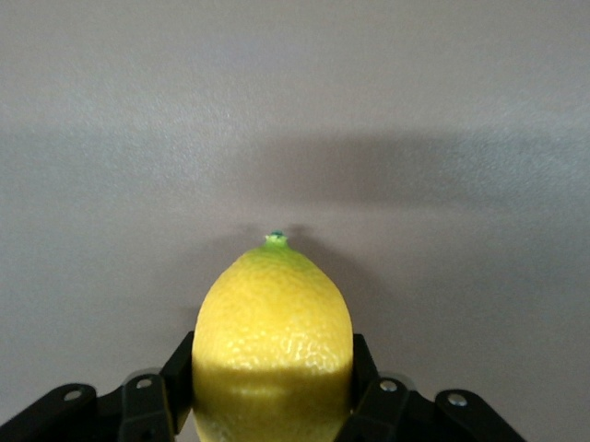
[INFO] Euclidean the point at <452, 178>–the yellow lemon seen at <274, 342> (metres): 0.105
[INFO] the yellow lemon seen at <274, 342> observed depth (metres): 0.120
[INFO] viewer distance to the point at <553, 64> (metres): 0.148
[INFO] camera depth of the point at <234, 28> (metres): 0.149
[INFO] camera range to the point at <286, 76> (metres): 0.153
